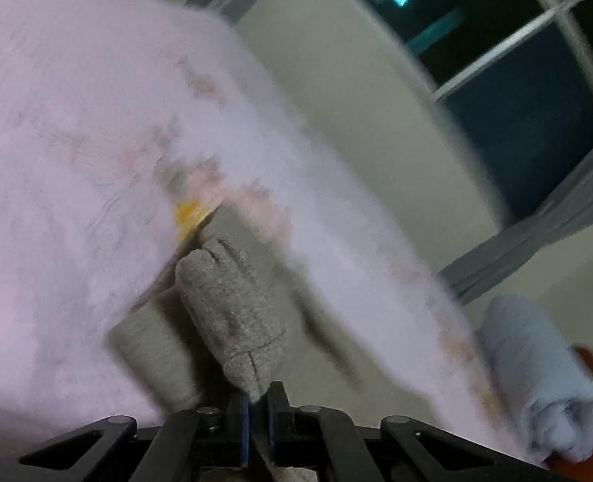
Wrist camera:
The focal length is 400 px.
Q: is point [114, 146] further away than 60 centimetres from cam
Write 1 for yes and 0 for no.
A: 0
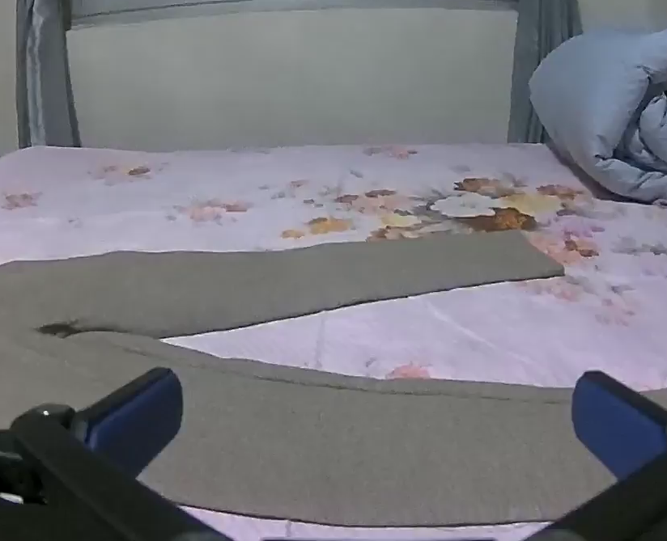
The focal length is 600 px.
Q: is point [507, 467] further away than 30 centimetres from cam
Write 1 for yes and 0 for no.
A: 1
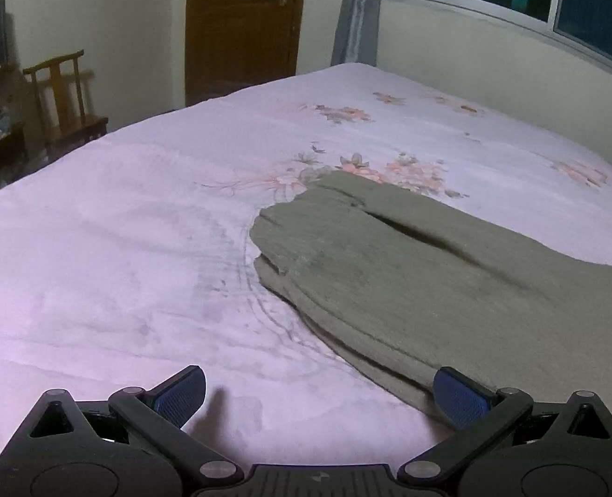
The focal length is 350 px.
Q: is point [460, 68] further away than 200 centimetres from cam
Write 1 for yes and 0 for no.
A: 0
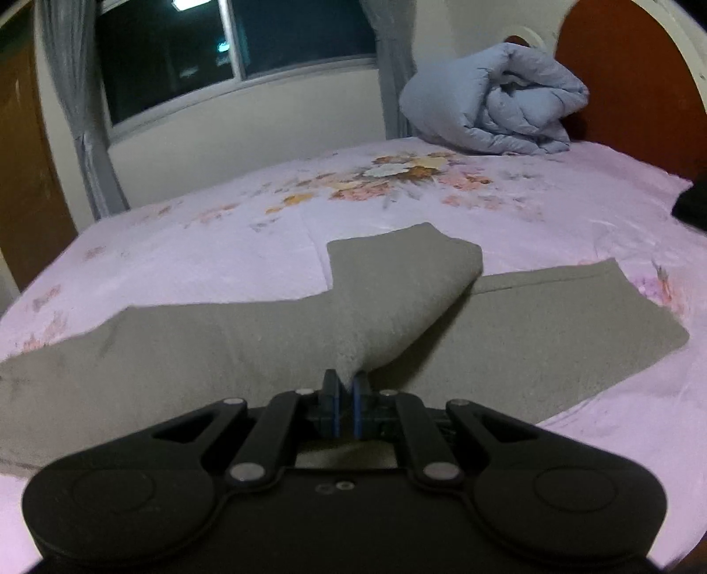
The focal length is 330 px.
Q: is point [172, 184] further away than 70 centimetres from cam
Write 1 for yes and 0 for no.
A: 1
